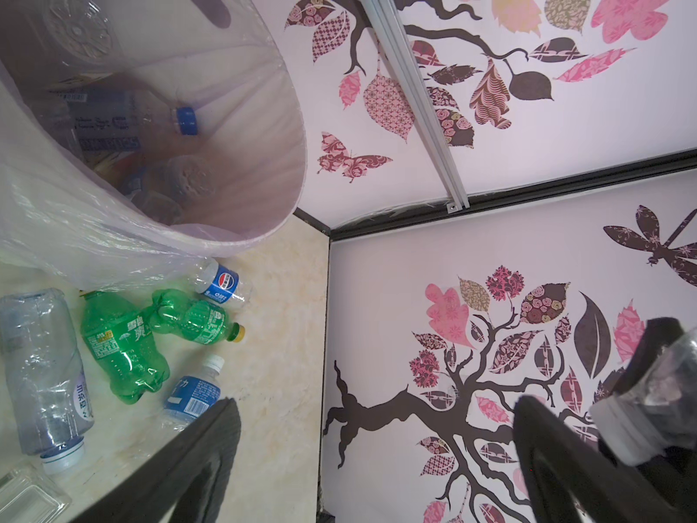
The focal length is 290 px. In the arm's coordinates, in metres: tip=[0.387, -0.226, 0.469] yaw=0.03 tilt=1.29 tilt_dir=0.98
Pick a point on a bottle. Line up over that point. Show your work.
Bottle: at (39, 349)
Going straight down, the gripper lands: left of the picture
Gap right in the picture: about 0.038 m
Gap up in the picture: about 0.049 m
Picture right, in the arm's axes = (cos(yaw), sin(yaw)) = (cos(0.03), sin(0.03)) = (1.000, 0.030)
Picture up, in the arm's axes = (-sin(yaw), cos(yaw)) = (-0.030, 1.000)
Move = gap right * picture right + gap up * picture up = 0.038 * (1.000, 0.030) + 0.049 * (-0.030, 1.000) = (0.037, 0.050) m
Goal = tip + move = (0.387, -0.226) + (0.037, 0.050) = (0.424, -0.176) m
Distance to move = sqrt(0.037^2 + 0.050^2) = 0.062 m
Already lined up (within 0.02 m)? 0.062 >= 0.02, so no
